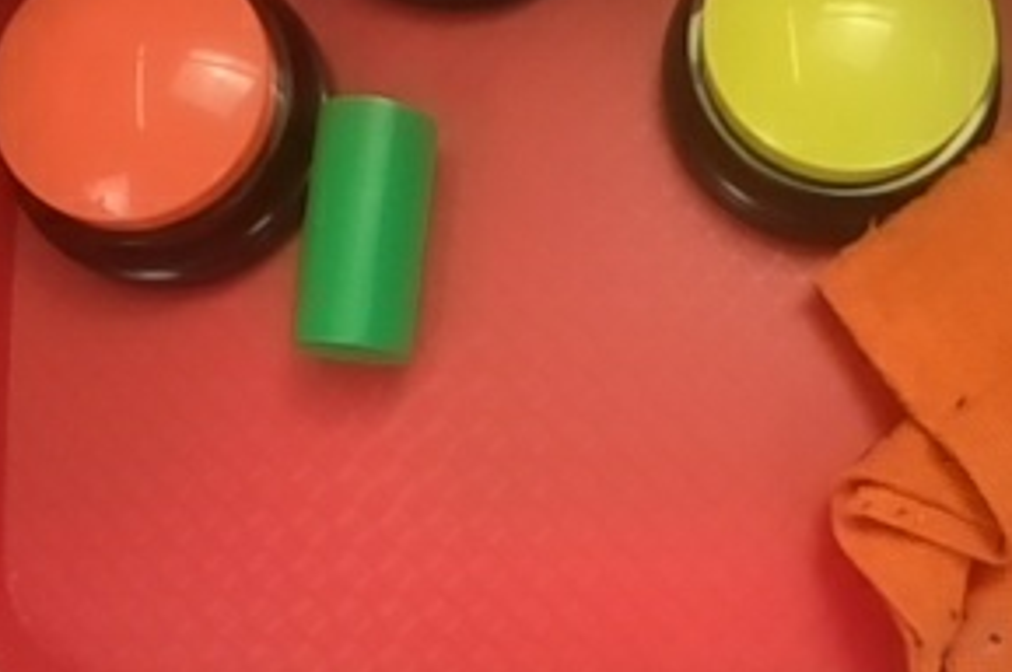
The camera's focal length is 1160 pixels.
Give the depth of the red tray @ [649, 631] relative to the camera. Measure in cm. It's 29.1 centimeters away.
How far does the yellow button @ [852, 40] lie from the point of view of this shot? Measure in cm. Around 26.6 centimeters.
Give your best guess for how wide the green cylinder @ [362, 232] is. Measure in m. That'd be about 0.028 meters.
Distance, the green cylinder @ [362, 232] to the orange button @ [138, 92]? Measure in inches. Best guess: 2.5 inches.
